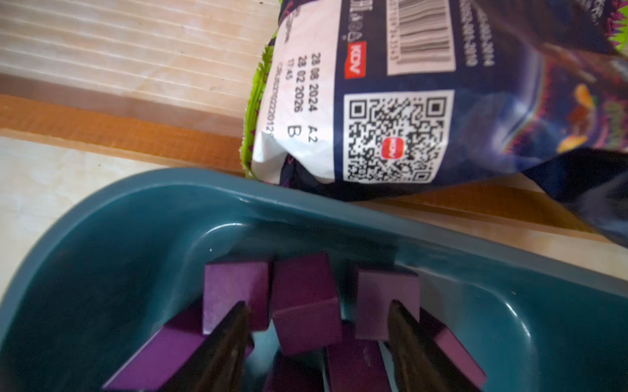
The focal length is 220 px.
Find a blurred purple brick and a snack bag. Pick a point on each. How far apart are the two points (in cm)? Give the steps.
Blurred purple brick: at (306, 298), depth ≈ 9.0 cm
Snack bag: at (407, 101), depth ≈ 6.9 cm
Gap across the image ≈ 7.5 cm
Depth gap = 9.0 - 6.9 = 2.1 cm
Total distance = √(gap across the image² + depth gap²) = √(7.5² + 2.1²) = 7.8 cm
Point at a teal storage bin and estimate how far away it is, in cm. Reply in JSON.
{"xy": [136, 221], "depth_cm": 8.0}
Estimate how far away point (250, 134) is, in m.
0.086
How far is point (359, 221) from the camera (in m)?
0.074
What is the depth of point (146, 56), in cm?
14.5
